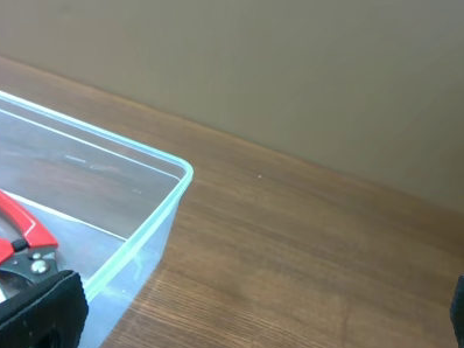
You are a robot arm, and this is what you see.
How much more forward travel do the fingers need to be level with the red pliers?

157 millimetres

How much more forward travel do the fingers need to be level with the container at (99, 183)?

229 millimetres

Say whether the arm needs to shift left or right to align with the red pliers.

left

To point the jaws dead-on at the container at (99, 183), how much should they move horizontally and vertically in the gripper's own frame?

156 millimetres to the left, 98 millimetres down

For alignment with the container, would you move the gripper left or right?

left

